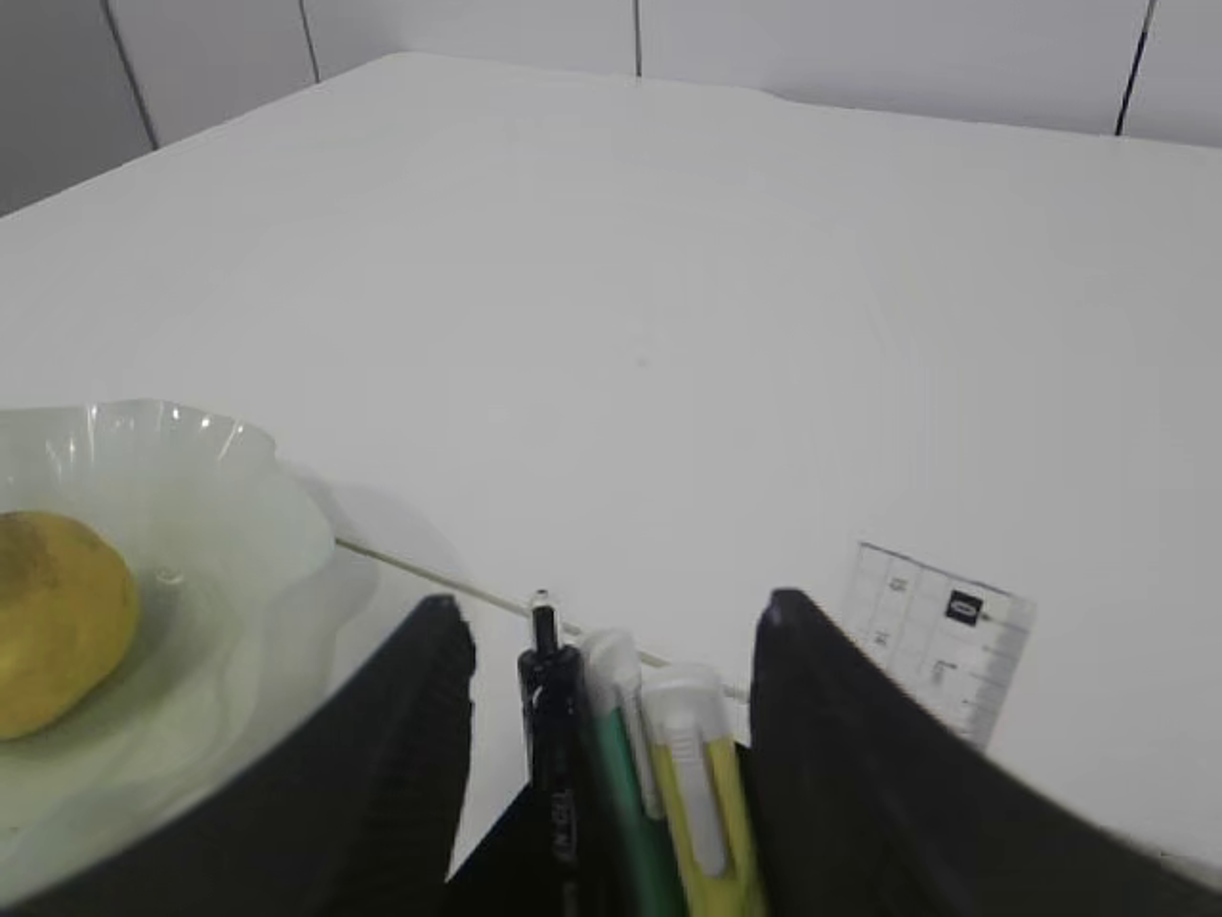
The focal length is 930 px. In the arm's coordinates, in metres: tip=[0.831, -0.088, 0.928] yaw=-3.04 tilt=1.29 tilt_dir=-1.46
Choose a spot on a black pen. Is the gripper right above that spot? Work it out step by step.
Black pen: pixel (554, 725)
Going straight down, the gripper lands at: (615, 886)
Error right in the picture ≈ -0.009 m
Error up in the picture ≈ 0.017 m
Picture right, in the arm's axes = (cos(yaw), sin(yaw)) = (cos(-3.04), sin(-3.04)) = (-0.995, -0.101)
Picture up, in the arm's axes = (-sin(yaw), cos(yaw)) = (0.101, -0.995)
Move = error right × picture right + error up × picture up = -0.009 × (-0.995, -0.101) + 0.017 × (0.101, -0.995) = (0.011, -0.016) m
Goal = tip + move = (0.831, -0.088) + (0.011, -0.016) = (0.842, -0.104) m
Distance to move = √(0.011² + (-0.016)²) = 0.019 m
Lined up (within 0.02 m)? 0.019 < 0.02, so yes
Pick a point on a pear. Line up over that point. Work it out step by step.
Pear: pixel (60, 619)
Going straight down, the gripper lands at: (615, 886)
Error right in the picture ≈ -0.171 m
Error up in the picture ≈ 0.113 m
Picture right, in the arm's axes = (cos(yaw), sin(yaw)) = (cos(-3.04), sin(-3.04)) = (-0.995, -0.101)
Picture up, in the arm's axes = (-sin(yaw), cos(yaw)) = (0.101, -0.995)
Move = error right × picture right + error up × picture up = -0.171 × (-0.995, -0.101) + 0.113 × (0.101, -0.995) = (0.182, -0.095) m
Goal = tip + move = (0.831, -0.088) + (0.182, -0.095) = (1.013, -0.183) m
Distance to move = √(0.182² + (-0.095)²) = 0.205 m
Already lined up (within 0.02 m)? 0.205 ≥ 0.02, so no
